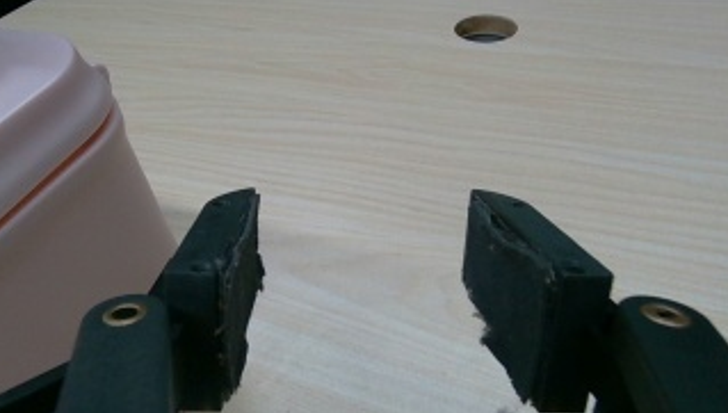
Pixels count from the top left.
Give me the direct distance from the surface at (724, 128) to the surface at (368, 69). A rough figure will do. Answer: around 23 centimetres
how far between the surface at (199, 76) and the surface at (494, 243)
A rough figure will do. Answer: around 37 centimetres
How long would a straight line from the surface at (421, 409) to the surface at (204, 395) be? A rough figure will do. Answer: around 15 centimetres
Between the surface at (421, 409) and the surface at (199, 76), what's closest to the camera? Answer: the surface at (421, 409)
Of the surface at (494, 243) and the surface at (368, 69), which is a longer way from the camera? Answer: the surface at (368, 69)
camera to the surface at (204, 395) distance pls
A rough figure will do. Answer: around 7 centimetres
